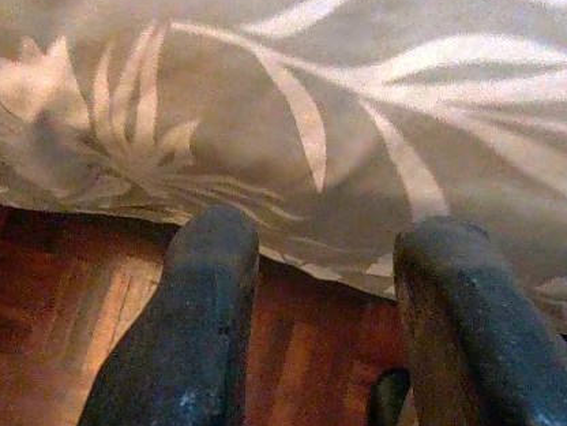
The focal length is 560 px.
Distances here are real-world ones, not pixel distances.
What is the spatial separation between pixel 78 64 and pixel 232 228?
0.651ft

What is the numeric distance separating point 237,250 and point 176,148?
0.627ft

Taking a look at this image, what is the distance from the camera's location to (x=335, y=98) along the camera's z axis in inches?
9.76

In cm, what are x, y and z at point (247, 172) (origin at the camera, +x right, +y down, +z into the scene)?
(-1.7, -1.9, 26.3)

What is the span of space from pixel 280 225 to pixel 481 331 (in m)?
0.226

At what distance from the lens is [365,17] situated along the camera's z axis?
249 mm

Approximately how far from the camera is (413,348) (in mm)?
93

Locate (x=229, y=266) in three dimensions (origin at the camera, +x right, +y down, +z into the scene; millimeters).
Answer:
(-8, 8, 79)

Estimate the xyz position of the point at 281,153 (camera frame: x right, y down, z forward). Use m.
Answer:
(-0.001, -0.027, 0.255)

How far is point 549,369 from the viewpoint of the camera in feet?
0.196

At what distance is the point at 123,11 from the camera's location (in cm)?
25.4

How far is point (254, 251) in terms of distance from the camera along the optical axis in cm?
9.5

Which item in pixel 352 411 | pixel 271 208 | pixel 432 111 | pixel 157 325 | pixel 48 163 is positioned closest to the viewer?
pixel 157 325

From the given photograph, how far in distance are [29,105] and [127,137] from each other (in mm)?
50

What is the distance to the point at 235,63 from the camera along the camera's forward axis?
25.1 centimetres

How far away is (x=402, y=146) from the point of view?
247 mm

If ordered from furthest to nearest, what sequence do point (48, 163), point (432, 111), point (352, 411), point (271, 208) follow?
point (352, 411) → point (48, 163) → point (271, 208) → point (432, 111)

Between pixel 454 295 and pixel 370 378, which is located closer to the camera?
pixel 454 295

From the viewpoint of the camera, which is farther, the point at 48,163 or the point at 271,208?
the point at 48,163

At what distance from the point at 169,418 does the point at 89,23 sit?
9.43 inches

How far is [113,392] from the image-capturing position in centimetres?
6.1

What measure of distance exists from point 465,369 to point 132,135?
232 mm

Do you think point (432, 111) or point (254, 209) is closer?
point (432, 111)
